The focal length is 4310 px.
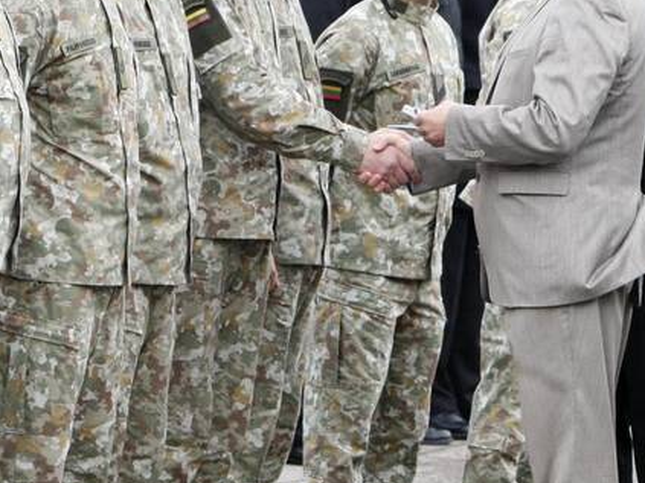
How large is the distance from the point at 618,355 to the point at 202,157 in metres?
1.22

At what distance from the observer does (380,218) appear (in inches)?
482

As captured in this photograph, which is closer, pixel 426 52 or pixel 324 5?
pixel 426 52

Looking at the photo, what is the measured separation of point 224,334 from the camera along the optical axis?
37.6 feet

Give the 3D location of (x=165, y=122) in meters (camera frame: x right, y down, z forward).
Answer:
(-0.38, -0.29, 10.53)

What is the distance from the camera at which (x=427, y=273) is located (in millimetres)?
12345

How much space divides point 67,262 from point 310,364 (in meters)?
2.15

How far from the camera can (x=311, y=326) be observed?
11813mm

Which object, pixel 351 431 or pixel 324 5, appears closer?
pixel 351 431

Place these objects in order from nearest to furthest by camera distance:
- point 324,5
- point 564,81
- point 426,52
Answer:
point 564,81 → point 426,52 → point 324,5

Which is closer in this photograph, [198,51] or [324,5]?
[198,51]

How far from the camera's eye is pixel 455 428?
17.2m

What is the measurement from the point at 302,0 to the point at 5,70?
564cm

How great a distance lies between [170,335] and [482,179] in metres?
0.93

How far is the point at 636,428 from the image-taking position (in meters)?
11.5

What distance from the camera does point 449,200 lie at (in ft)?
41.3

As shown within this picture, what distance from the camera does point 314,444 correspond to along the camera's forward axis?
39.6 feet

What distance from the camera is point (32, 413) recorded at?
10018 millimetres

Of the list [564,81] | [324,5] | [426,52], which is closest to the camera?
[564,81]

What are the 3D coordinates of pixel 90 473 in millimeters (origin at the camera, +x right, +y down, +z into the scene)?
(-557, 557, 10356)

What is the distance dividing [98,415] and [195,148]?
2.69ft

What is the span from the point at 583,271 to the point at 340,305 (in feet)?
5.39

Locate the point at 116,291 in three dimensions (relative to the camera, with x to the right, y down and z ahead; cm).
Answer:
(-49, 12, 1024)
